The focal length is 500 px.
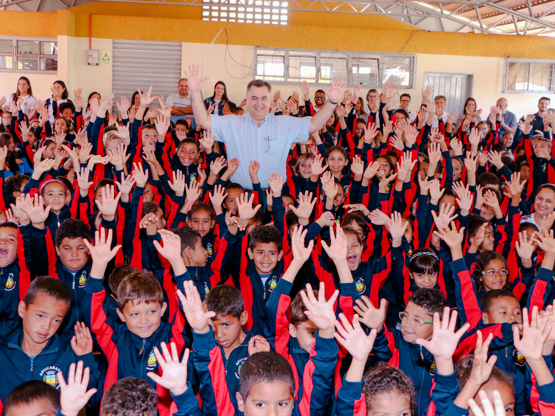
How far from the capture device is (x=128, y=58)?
10.4 meters

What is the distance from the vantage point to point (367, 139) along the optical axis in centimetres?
564

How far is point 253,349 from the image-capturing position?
2368 millimetres

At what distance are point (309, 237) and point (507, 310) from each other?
134 cm

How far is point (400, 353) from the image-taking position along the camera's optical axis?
8.18 ft

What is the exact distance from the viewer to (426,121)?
22.8 ft

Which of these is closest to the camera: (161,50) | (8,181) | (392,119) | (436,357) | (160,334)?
(436,357)

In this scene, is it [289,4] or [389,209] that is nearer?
[389,209]

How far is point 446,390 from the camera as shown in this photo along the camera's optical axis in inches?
73.1

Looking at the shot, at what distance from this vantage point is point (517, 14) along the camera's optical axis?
10698mm

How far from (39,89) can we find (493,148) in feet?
29.3

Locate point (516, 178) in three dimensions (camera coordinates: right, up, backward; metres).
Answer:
(2.11, 0.26, -4.36)

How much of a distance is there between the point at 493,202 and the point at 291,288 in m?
2.02

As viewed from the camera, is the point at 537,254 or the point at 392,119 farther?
the point at 392,119

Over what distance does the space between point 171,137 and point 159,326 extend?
4.16 metres

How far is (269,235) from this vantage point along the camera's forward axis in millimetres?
3252

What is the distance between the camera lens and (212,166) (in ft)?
15.1

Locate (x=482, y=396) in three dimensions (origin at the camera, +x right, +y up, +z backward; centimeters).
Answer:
(59, -54, -141)

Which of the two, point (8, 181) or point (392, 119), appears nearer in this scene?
point (8, 181)

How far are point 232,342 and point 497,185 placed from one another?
142 inches

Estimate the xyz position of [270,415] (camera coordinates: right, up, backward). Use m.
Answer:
(-0.03, -0.76, -1.82)

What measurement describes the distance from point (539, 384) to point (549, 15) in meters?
12.0

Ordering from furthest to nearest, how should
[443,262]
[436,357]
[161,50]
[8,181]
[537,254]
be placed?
[161,50] > [8,181] > [537,254] > [443,262] > [436,357]
